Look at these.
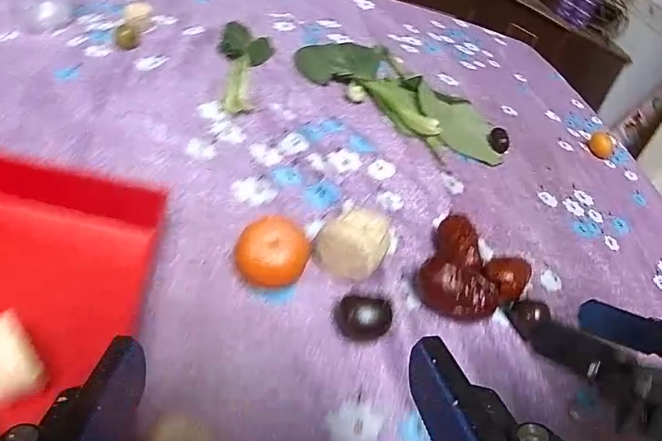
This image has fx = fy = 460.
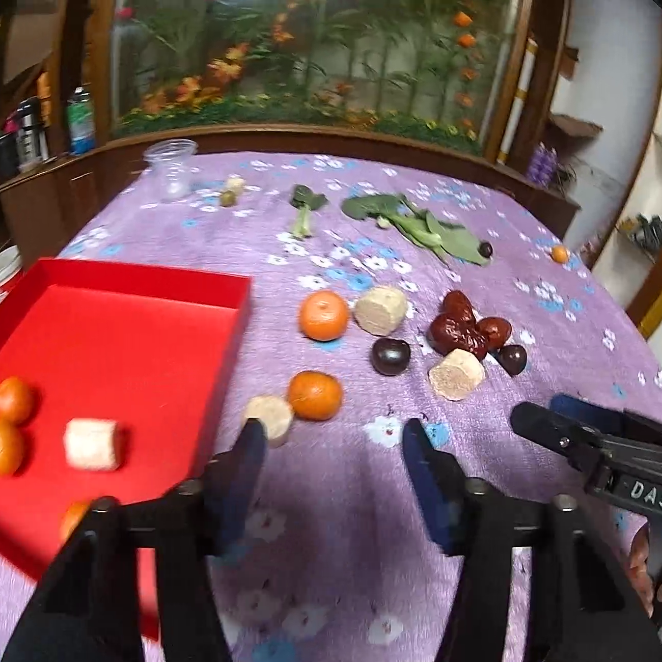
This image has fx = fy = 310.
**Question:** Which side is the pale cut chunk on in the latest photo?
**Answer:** Right.

